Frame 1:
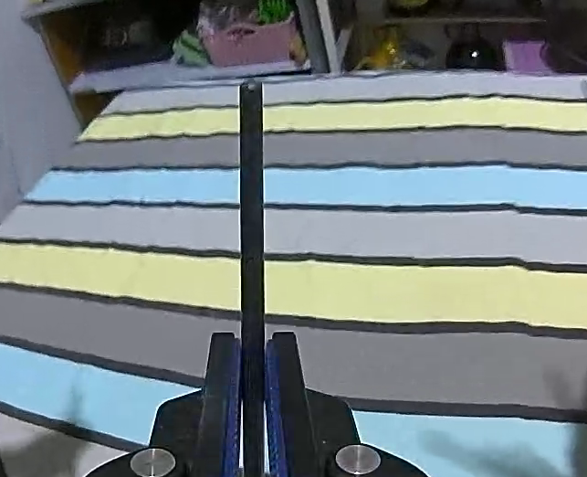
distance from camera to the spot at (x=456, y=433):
0.263 m
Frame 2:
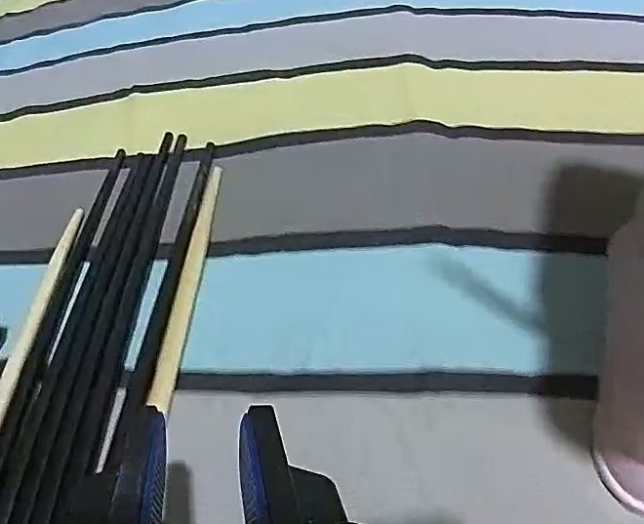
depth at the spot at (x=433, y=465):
0.145 m
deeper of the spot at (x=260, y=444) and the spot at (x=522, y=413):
the spot at (x=522, y=413)
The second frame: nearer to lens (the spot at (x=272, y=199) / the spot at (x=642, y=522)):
the spot at (x=642, y=522)
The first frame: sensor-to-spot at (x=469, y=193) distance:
0.388 m
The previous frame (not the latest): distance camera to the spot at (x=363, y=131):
0.475 m
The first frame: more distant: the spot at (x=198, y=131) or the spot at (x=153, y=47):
the spot at (x=153, y=47)
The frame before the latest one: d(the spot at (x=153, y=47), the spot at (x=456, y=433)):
1.318 m
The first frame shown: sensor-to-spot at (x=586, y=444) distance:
0.239 m
